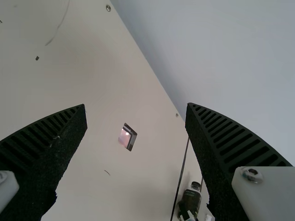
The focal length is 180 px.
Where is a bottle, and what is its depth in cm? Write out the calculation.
Location: (191, 198)
Endpoints: (179, 201), (200, 201)
Size in the image = 200 - 179 = 21 px
True size ≈ 7.5 cm
Distance from the camera = focal length × true size / size in the image = 180 × 7.5 / 21 = 64.3 cm
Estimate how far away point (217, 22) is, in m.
0.428
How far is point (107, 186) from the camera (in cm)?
39.5
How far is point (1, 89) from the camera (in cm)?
23.7
